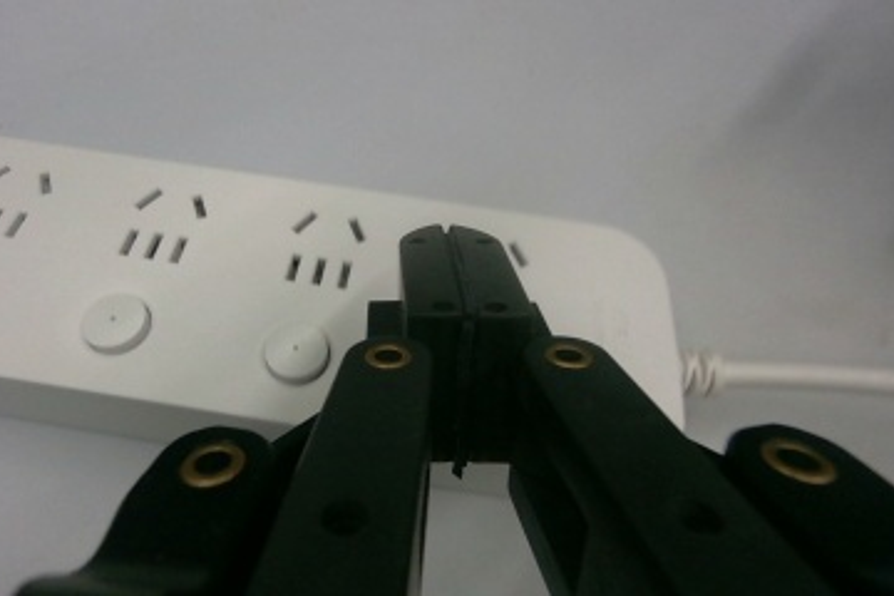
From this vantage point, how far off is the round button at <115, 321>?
about 12.2 cm
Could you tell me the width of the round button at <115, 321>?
about 1.5 cm
